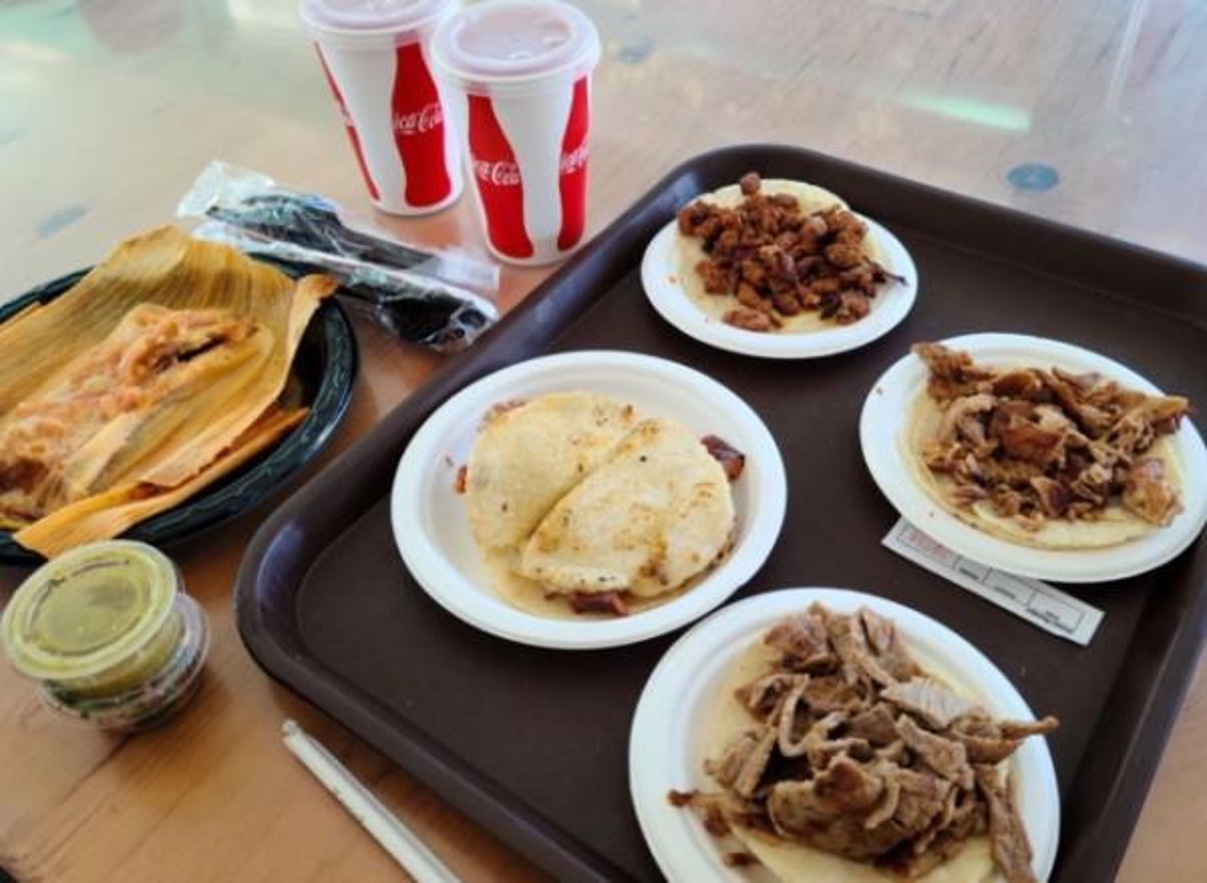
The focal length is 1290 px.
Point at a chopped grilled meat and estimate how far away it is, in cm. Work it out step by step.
Position in the image: (783, 258)
Endpoints: (678, 226), (904, 280)
Span in pixels = sqrt((904 - 678)^2 + (280 - 226)^2) = 232 px
Physical span: about 11.4 cm
Depth = focal length * physical span / span in pixels = 1290 * 11.4 / 232 = 63.4 cm
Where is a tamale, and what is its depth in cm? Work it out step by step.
Position in the image: (147, 495)
Endpoints: (29, 548), (304, 415)
Span in pixels = sqrt((304 - 29)^2 + (548 - 415)^2) = 305 px
Physical span: about 12.3 cm
Depth = focal length * physical span / span in pixels = 1290 * 12.3 / 305 = 52.0 cm
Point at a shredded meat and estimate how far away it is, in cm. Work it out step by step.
Position in the image: (1047, 441)
Endpoints: (942, 417), (1175, 487)
Span in pixels = sqrt((1175 - 942)^2 + (487 - 417)^2) = 243 px
Physical span: about 10.2 cm
Depth = focal length * physical span / span in pixels = 1290 * 10.2 / 243 = 54.1 cm
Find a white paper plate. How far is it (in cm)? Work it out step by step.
Position in the image: (620, 381)
Endpoints: (395, 525), (777, 457)
Span in pixels = sqrt((777 - 395)^2 + (525 - 457)^2) = 388 px
Physical span: about 16.2 cm
Depth = focal length * physical span / span in pixels = 1290 * 16.2 / 388 = 53.9 cm
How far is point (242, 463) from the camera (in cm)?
54.5
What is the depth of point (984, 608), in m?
0.513
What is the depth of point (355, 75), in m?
0.638
